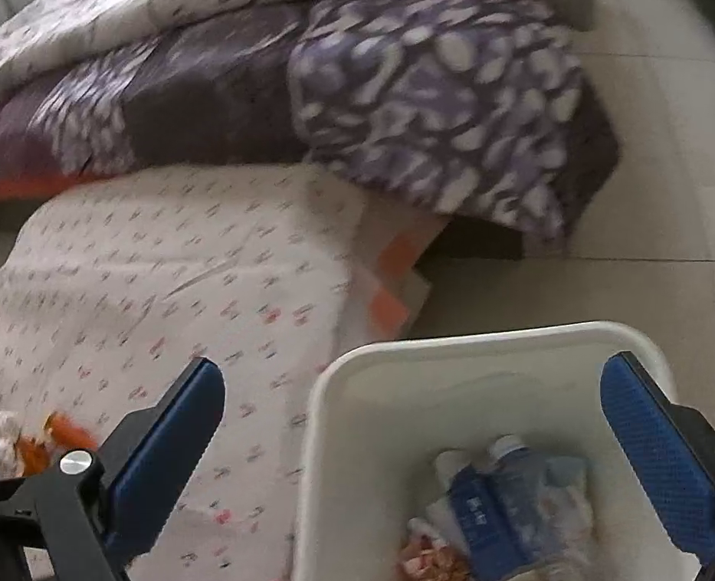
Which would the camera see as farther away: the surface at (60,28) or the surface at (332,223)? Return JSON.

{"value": "surface at (60,28)"}

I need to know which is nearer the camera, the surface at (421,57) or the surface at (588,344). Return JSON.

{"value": "surface at (588,344)"}

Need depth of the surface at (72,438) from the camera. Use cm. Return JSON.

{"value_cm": 32}

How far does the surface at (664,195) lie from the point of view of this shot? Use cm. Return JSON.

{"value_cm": 62}

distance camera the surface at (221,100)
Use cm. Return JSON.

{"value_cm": 47}

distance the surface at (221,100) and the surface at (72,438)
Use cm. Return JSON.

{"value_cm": 37}

